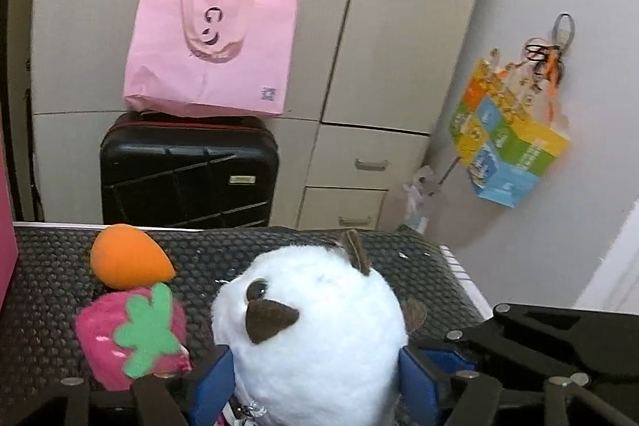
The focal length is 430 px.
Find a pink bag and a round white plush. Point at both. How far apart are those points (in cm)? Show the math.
Pink bag: pixel (211, 50), depth ~ 72.6 cm
Round white plush: pixel (314, 342), depth ~ 13.9 cm
Difference across the image ~ 45.7 cm
Depth difference = 72.6 - 13.9 = 58.7 cm
Distance = sqrt(difference across the image**2 + depth difference**2) = sqrt(45.7**2 + 58.7**2) = 74.4 cm
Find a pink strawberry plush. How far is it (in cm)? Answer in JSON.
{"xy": [131, 342], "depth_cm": 18.0}
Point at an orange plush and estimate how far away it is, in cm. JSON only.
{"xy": [131, 256], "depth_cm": 23.3}
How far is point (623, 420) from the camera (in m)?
0.07
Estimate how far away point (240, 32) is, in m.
0.73
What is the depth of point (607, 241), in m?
0.61
